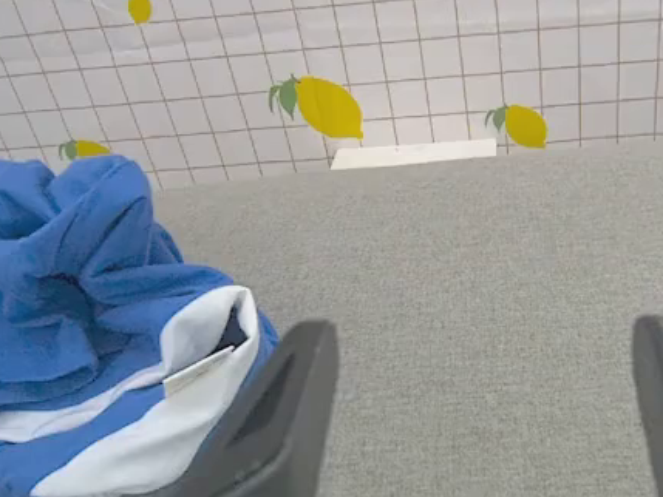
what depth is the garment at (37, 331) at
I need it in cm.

33 cm.

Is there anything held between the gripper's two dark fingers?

no, nothing is held

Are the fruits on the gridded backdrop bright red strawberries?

No, the fruits on the backdrop are yellow lemons with green leaves.

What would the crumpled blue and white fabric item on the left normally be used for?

wearing as clothing

